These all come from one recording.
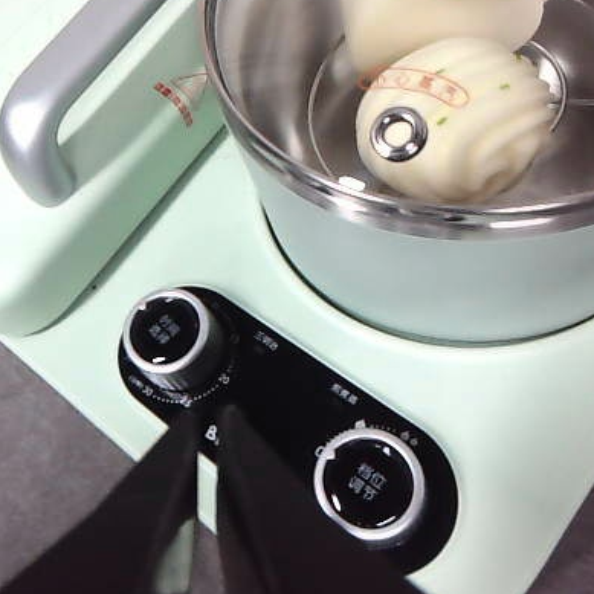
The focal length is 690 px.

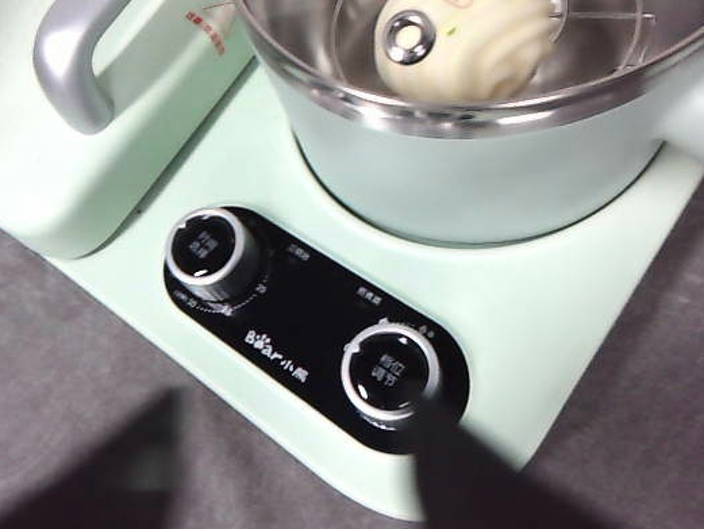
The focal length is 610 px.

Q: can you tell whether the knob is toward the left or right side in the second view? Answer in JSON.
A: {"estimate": "left"}
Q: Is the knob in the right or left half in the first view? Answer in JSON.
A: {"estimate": "left"}
